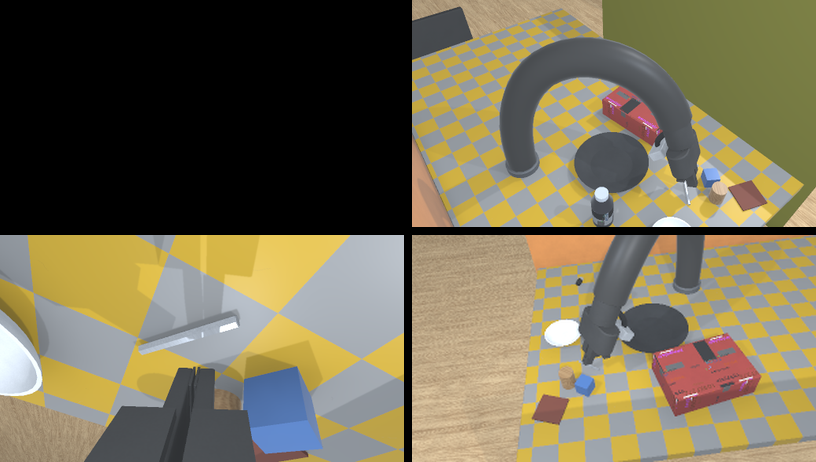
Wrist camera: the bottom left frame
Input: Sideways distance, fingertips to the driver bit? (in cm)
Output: left 0.5
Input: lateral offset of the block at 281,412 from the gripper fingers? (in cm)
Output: right 4.5
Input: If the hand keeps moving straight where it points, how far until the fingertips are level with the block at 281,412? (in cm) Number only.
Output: 0.5
